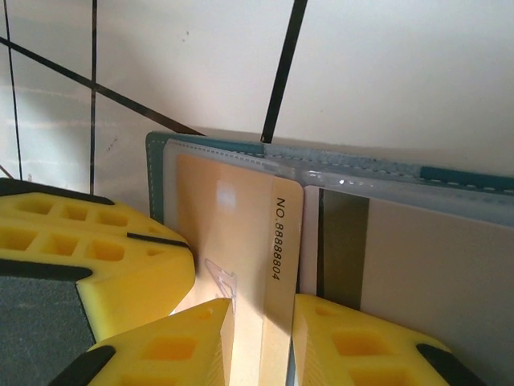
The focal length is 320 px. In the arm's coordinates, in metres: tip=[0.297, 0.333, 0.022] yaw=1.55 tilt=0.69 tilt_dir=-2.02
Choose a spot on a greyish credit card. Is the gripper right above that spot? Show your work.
Greyish credit card: at (426, 273)
Going straight down, the gripper lands at: (275, 304)
Gap right in the image ≈ 0.041 m
Gap up in the image ≈ 0.020 m
Image right, in the arm's axes = (cos(yaw), sin(yaw)) = (cos(1.55), sin(1.55)) = (0.021, 1.000)
Image up, in the arm's axes = (-sin(yaw), cos(yaw)) = (-1.000, 0.021)
Move = gap right × image right + gap up × image up = 0.041 × (0.021, 1.000) + 0.020 × (-1.000, 0.021) = (-0.019, 0.041) m
Goal = tip + move = (0.297, 0.333) + (-0.019, 0.041) = (0.278, 0.374) m
Length of the move = √((-0.019)² + 0.041²) = 0.045 m
Lined up (within 0.02 m)? 0.045 ≥ 0.02, so no
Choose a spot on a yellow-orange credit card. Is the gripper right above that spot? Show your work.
Yellow-orange credit card: at (229, 217)
Going straight down, the gripper lands at: (275, 304)
Gap right in the image ≈ -0.019 m
Gap up in the image ≈ 0.025 m
Image right, in the arm's axes = (cos(yaw), sin(yaw)) = (cos(1.55), sin(1.55)) = (0.021, 1.000)
Image up, in the arm's axes = (-sin(yaw), cos(yaw)) = (-1.000, 0.021)
Move = gap right × image right + gap up × image up = -0.019 × (0.021, 1.000) + 0.025 × (-1.000, 0.021) = (-0.025, -0.018) m
Goal = tip + move = (0.297, 0.333) + (-0.025, -0.018) = (0.272, 0.315) m
Length of the move = √((-0.025)² + (-0.018)²) = 0.031 m
Lined up (within 0.02 m)? 0.031 ≥ 0.02, so no
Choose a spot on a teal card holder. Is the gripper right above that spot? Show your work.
Teal card holder: at (156, 173)
Going straight down, the gripper lands at: (275, 304)
Gap right in the image ≈ -0.060 m
Gap up in the image ≈ 0.037 m
Image right, in the arm's axes = (cos(yaw), sin(yaw)) = (cos(1.55), sin(1.55)) = (0.021, 1.000)
Image up, in the arm's axes = (-sin(yaw), cos(yaw)) = (-1.000, 0.021)
Move = gap right × image right + gap up × image up = -0.060 × (0.021, 1.000) + 0.037 × (-1.000, 0.021) = (-0.038, -0.059) m
Goal = tip + move = (0.297, 0.333) + (-0.038, -0.059) = (0.259, 0.274) m
Length of the move = √((-0.038)² + (-0.059)²) = 0.070 m
Lined up (within 0.02 m)? 0.070 ≥ 0.02, so no
